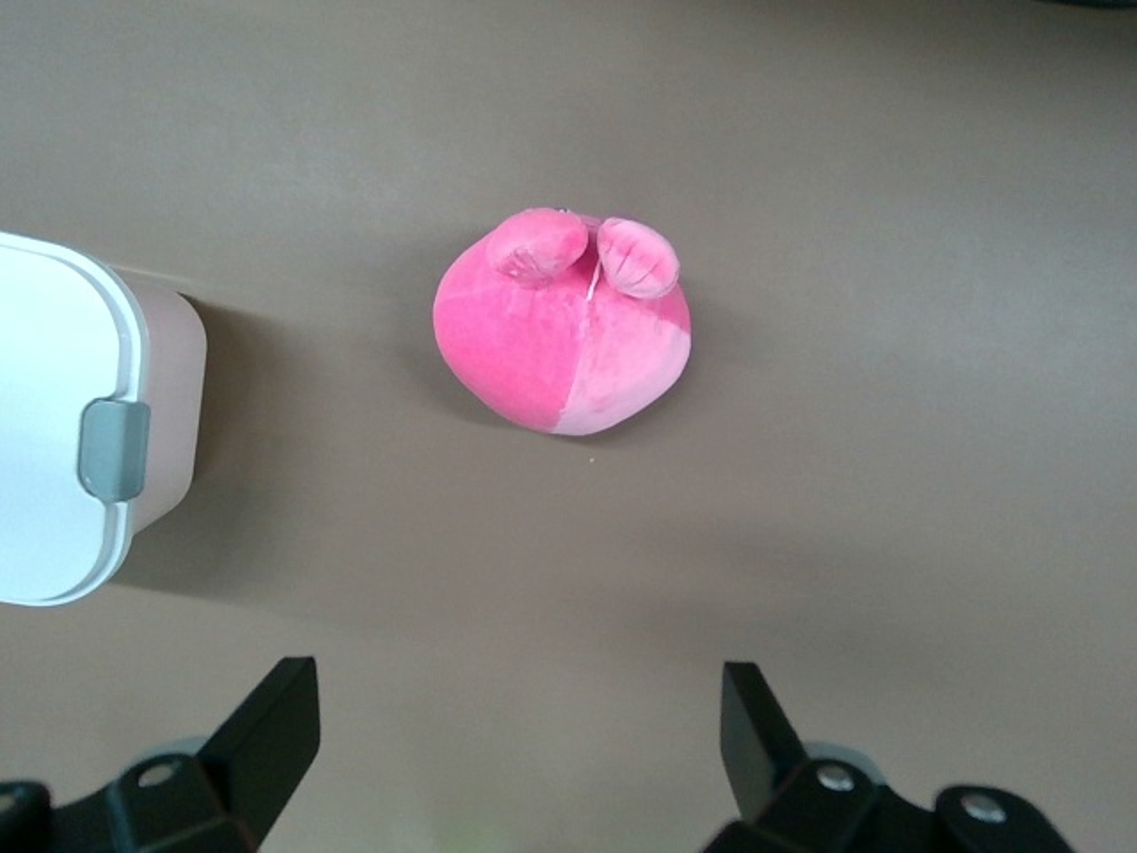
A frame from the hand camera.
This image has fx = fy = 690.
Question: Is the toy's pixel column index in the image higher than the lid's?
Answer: yes

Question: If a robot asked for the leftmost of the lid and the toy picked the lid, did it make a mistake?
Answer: no

